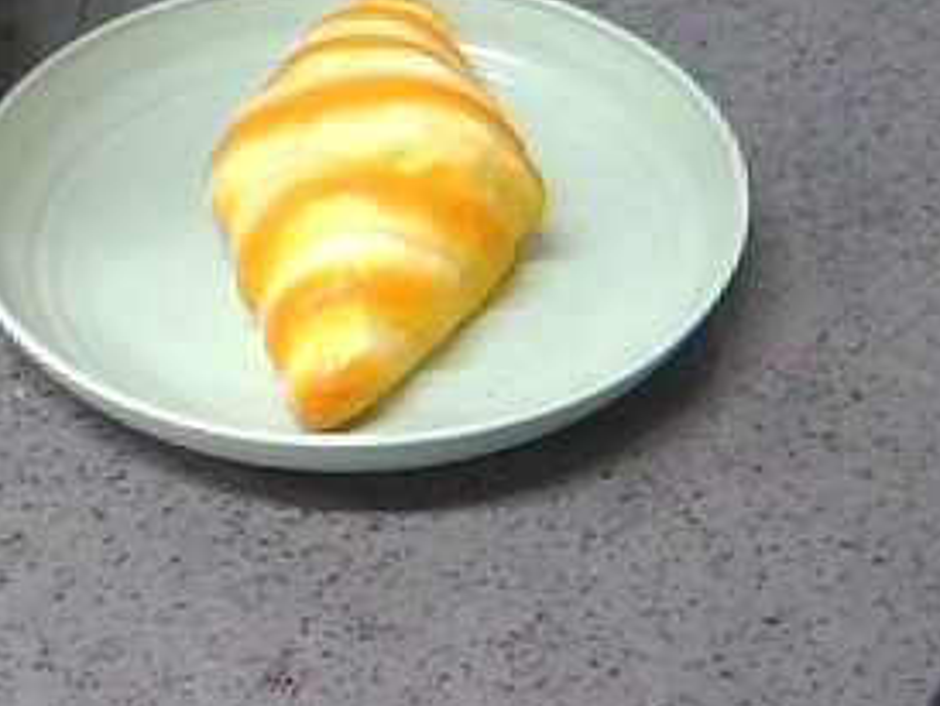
### If you measured straight from the bread at x=372, y=179 to the plate at x=90, y=245 with a ruler, what would you get in m?
0.087

### Estimate the bread's real width, not how big it looks in the image. Give it in m.
0.075

